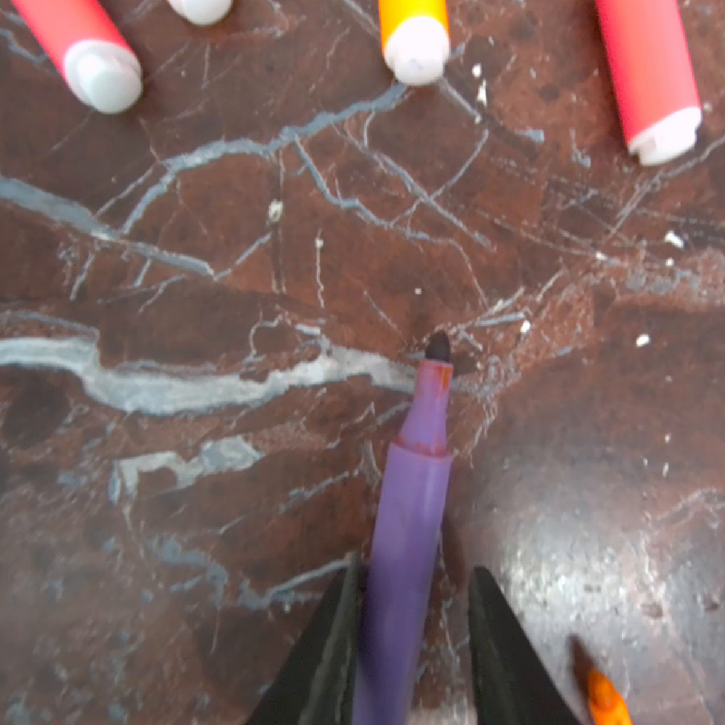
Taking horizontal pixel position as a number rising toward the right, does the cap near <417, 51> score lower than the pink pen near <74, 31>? no
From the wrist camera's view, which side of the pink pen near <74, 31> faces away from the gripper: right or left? left
